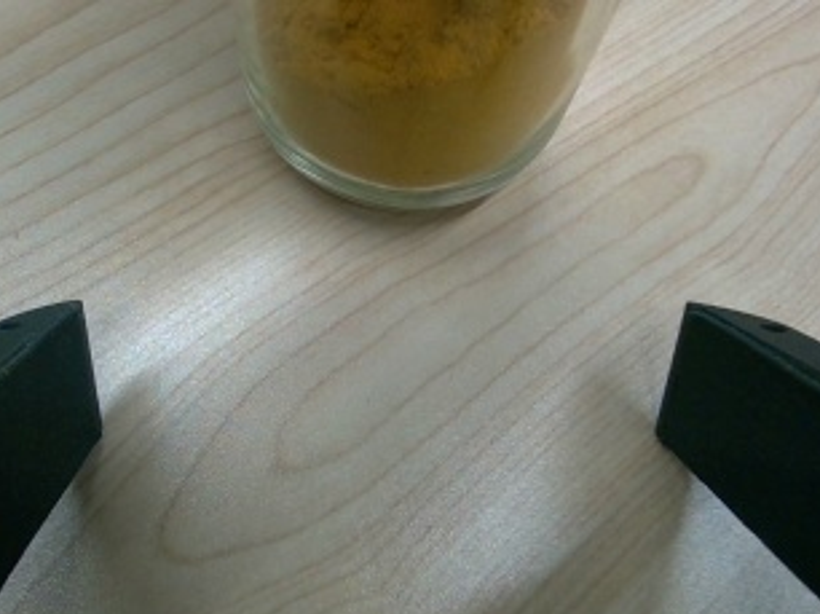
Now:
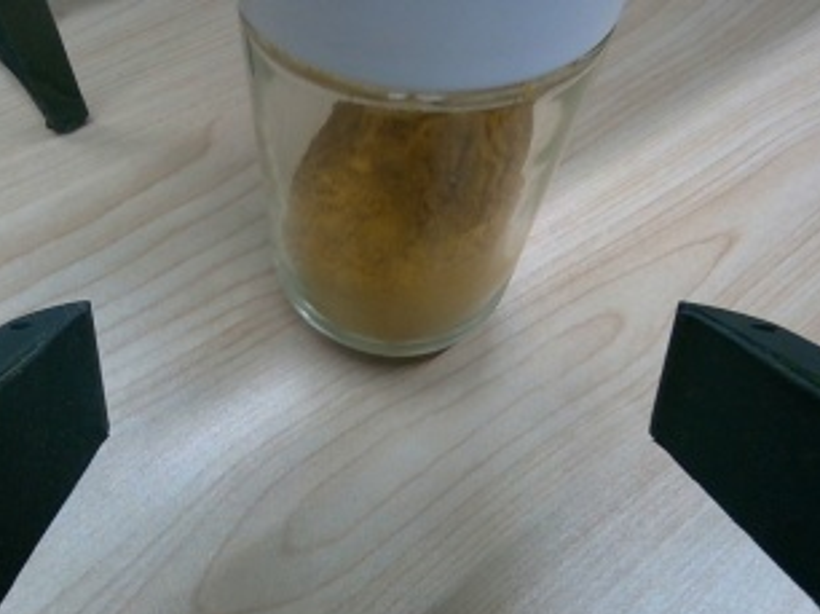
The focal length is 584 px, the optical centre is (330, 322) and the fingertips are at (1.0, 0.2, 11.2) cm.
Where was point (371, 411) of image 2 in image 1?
[384, 285]
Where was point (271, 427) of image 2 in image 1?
[252, 311]
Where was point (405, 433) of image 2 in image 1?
[432, 311]
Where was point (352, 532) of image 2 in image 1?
[366, 441]
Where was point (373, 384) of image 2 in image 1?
[387, 251]
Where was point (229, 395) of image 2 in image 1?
[193, 272]
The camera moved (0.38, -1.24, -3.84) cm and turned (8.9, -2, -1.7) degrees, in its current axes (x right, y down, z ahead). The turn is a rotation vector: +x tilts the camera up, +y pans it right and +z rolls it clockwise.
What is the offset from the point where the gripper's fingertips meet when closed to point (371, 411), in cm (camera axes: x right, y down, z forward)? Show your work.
Match in image 1: (384, 285)
Lens distortion: small
With the camera's turn undone = (384, 285) rotated by (-8.9, 2, 1.7) degrees = (405, 378)
Parallax in x = 405 - 371 = 34 px
Pixels from centre = 405 - 330 = 75 px
Depth = (focal length · move right - pixels from centre · move ahead) / parallax = (584 · 0.38 - 75 · (-3.84)) / 34 = (221.92 - (-288)) / 34 = 509.92 / 34 = 15.0 cm
Right of the camera = (x - centre x) · depth / focal length = (371 - 330) · 15.0 / 584 = 1.1 cm
Down from the camera = (y - centre y) · depth / focal length = (411 - 322) · 15.0 / 584 = 2.3 cm
Offset = (right, down, depth) - fingertips = (1.1, 2.3, 15.0) - (1.0, 0.2, 11.2) = (0.1, 2.1, 3.8) cm
Would the fingertips close on that exact spot? no
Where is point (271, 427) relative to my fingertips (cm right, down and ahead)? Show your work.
Match in image 1: (252, 311)
Lens distortion: small
With the camera's turn undone = (252, 311) rotated by (-8.9, 2, 1.7) degrees = (271, 400)
Parallax in y = 400 - 427 = -27 px
Pixels from centre = 400 - 322 = 78 px
Depth = (focal length · move down - pixels from centre · move ahead) / parallax = (584 · (-1.24) - 78 · (-3.84)) / (-27) = (-724.16 - (-299.52)) / (-27) = -424.64 / (-27) = 15.7 cm
Right of the camera = (x - centre x) · depth / focal length = (271 - 330) · 15.7 / 584 = -1.6 cm
Down from the camera = (y - centre y) · depth / focal length = (427 - 322) · 15.7 / 584 = 2.8 cm
Offset = (right, down, depth) - fingertips = (-1.6, 2.8, 15.7) - (1.0, 0.2, 11.2) = (-2.6, 2.6, 4.5) cm
Would the fingertips close on that exact spot? no
